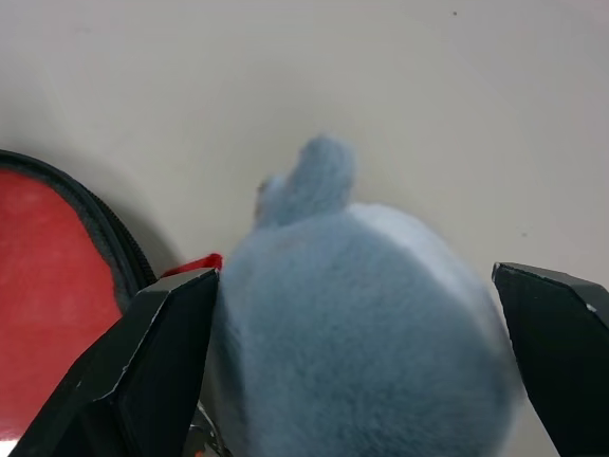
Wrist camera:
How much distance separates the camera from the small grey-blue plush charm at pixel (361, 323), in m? I'd say 0.079m.
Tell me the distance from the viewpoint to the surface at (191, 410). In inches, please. 3.2in.
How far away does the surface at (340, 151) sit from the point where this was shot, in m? Approximately 0.093m.
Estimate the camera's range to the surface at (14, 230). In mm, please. The surface at (14, 230) sits about 144mm away.
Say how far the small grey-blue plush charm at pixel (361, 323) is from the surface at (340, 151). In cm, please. Close to 3.7cm.
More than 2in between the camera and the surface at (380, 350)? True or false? true
